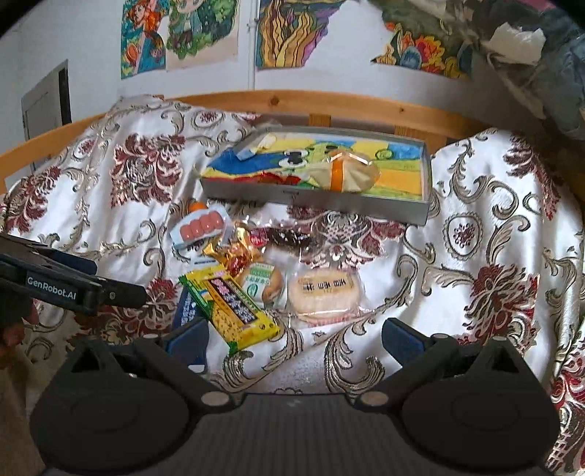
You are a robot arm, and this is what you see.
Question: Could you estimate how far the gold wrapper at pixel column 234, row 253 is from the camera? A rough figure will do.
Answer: 32 cm

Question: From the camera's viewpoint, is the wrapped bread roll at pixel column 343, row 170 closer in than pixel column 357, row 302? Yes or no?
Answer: No

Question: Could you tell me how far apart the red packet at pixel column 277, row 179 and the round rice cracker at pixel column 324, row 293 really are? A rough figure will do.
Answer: 18 cm

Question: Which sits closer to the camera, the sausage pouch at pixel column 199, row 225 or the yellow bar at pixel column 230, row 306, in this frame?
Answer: The yellow bar

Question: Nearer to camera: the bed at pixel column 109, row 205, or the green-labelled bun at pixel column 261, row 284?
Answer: The green-labelled bun

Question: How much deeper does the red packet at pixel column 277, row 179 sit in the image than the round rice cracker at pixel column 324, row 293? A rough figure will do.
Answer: 10 cm

